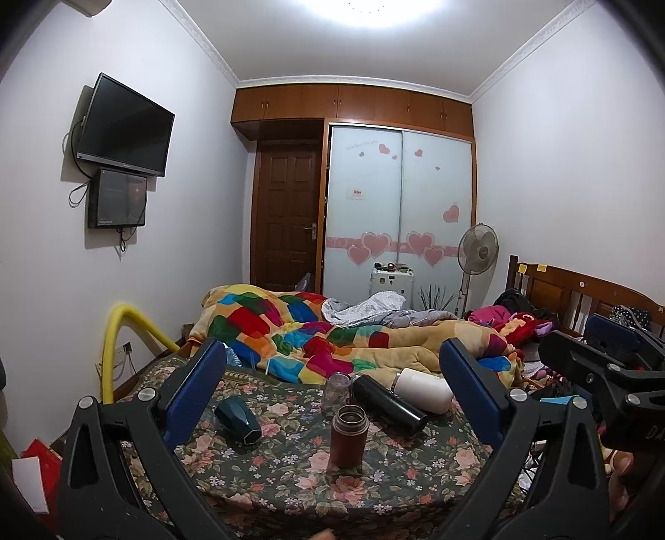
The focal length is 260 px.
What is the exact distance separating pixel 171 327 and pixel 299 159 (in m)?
2.347

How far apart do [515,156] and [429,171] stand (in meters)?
0.912

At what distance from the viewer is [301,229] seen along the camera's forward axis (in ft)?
9.926

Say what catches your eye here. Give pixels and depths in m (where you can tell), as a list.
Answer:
- upright brown flask (348, 435): 0.329 m
- dark green faceted cup (238, 420): 0.388 m
- table (291, 490)

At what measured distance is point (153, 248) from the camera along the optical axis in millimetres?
1379

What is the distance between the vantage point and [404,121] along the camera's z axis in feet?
7.175

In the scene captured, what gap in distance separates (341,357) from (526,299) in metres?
1.231

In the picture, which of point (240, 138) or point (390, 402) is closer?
point (390, 402)

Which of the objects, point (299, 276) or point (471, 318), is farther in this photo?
point (299, 276)

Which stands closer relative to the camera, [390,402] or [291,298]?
[390,402]

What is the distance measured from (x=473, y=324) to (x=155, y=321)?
6.026ft

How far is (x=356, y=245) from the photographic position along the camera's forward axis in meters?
2.430

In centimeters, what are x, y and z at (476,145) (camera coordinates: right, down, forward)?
(150.5, -128.9, 216.3)

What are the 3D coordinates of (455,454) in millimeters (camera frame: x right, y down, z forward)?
(237, 365, 356)

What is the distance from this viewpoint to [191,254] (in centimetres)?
189.2

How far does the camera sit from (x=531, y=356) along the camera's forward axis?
0.931 metres

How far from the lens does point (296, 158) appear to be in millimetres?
2912

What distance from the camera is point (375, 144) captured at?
7.470 ft
